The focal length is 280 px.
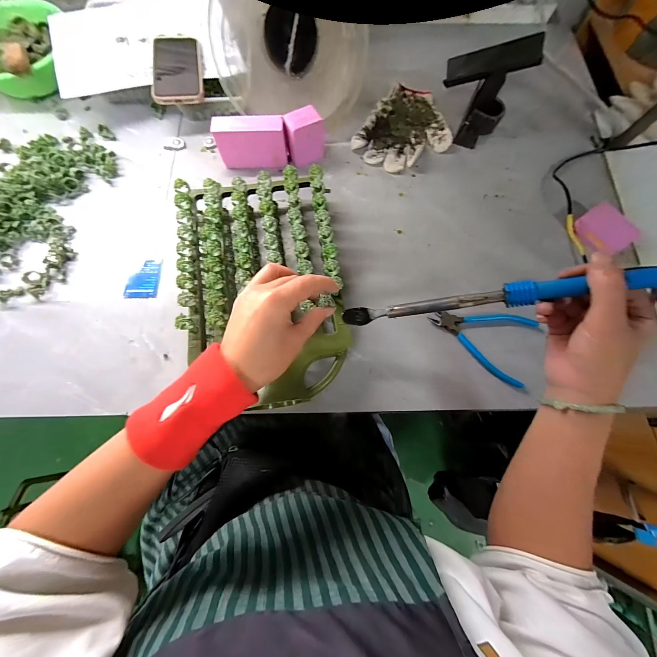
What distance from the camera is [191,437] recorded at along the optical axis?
0.732ft

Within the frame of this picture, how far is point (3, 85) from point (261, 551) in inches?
32.93

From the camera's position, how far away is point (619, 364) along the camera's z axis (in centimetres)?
23.8

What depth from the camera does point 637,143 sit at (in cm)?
50.0

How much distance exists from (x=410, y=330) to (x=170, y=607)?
37.4 centimetres

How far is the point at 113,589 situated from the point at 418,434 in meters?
1.04

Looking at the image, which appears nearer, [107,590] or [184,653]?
[184,653]

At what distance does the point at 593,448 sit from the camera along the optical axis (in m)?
0.26

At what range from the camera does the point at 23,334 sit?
15.60 inches

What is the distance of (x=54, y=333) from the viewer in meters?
0.40

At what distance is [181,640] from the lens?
187mm

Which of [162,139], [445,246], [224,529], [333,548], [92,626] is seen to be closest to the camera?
[92,626]

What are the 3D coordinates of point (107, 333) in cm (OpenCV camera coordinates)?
(-31.5, 0.8, 40.0)

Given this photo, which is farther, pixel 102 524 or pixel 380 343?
pixel 380 343

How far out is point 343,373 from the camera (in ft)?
1.28

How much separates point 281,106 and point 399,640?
70.9 centimetres

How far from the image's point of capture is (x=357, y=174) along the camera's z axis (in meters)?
0.49

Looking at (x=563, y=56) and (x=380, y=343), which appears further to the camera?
(x=563, y=56)

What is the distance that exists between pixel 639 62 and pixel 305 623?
101.3 cm

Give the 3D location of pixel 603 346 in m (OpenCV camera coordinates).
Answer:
(0.235, 0.015, 0.239)

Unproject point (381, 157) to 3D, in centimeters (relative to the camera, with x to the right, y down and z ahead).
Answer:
(9.4, -30.1, 49.5)

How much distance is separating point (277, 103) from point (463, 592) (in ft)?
2.38

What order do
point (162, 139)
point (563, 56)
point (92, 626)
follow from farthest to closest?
point (563, 56) → point (162, 139) → point (92, 626)
